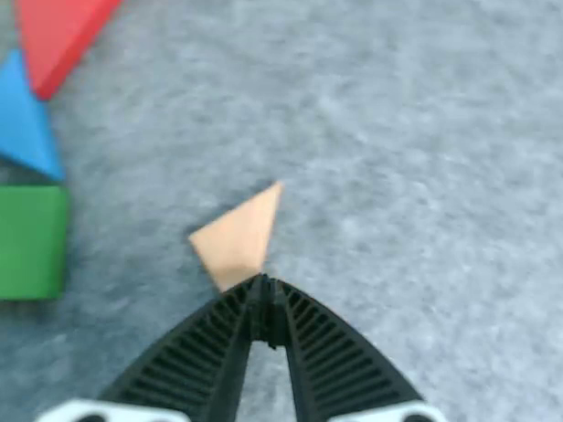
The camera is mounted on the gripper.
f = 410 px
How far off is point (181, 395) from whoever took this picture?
80 mm
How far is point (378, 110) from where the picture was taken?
145 mm
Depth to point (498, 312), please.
134 mm
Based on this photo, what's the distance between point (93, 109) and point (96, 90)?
7 mm
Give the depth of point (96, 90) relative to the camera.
146 mm
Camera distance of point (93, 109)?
145 mm
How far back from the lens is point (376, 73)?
147 mm
